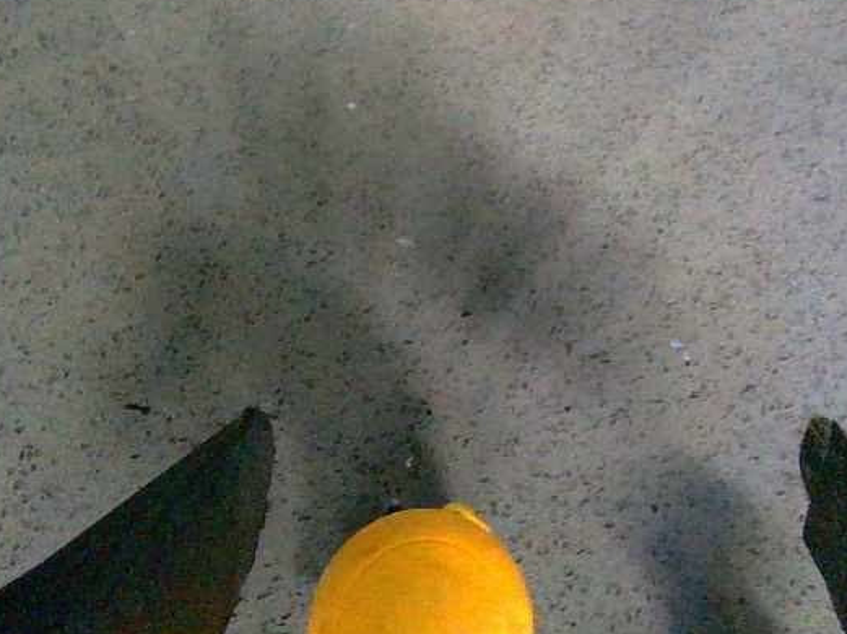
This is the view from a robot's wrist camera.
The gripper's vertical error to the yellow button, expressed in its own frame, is 2 centimeters down.
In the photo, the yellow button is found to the left of the gripper.
